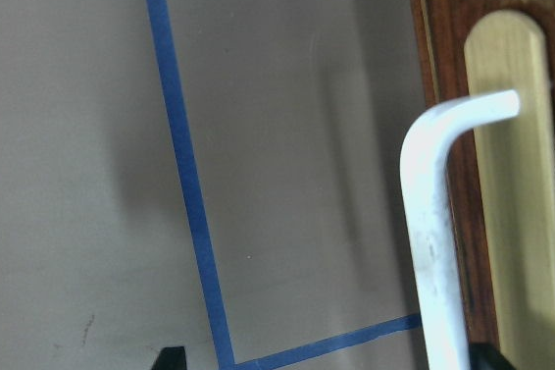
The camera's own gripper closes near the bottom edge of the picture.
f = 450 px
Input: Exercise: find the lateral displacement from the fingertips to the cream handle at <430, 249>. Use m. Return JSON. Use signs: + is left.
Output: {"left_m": -0.032}
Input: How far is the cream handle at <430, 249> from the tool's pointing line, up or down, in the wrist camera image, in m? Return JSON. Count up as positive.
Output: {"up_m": 0.041}
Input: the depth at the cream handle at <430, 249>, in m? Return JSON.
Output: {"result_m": 0.141}
